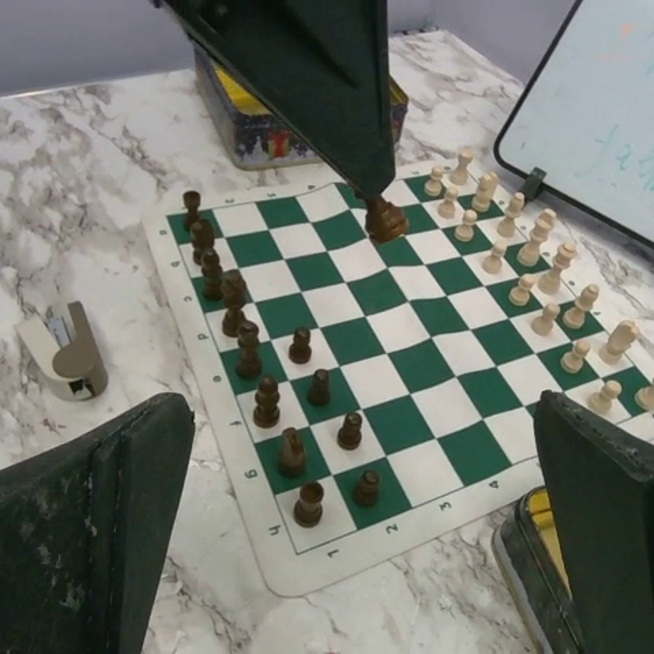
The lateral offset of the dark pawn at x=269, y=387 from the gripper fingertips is 6.1 centimeters left.
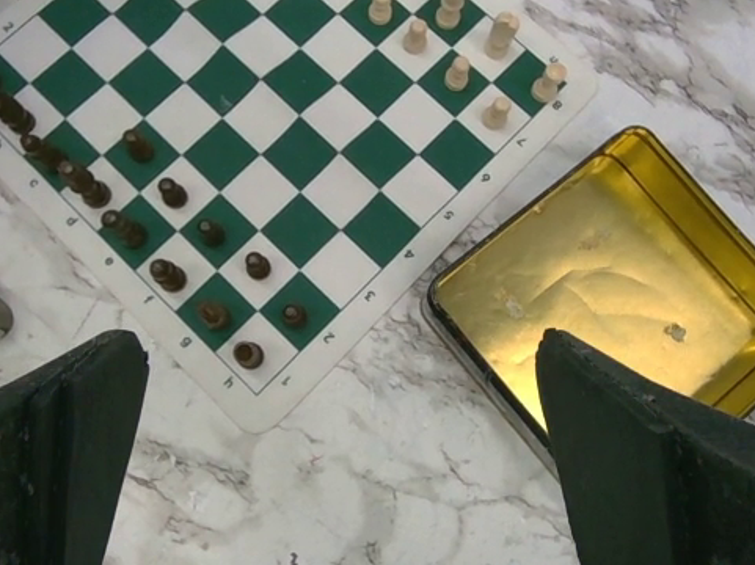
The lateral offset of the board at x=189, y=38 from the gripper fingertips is 11.3 centimeters left.
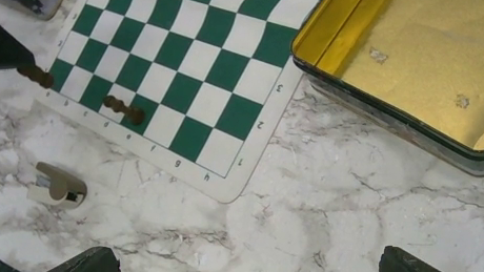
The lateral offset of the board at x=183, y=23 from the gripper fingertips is 7.6 centimeters left.
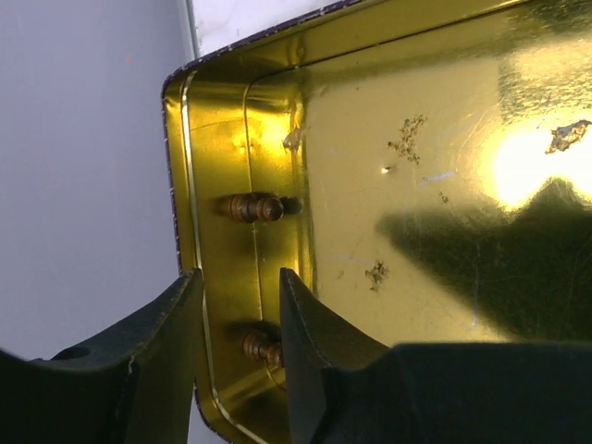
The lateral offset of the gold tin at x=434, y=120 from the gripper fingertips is 7.0 centimeters right.
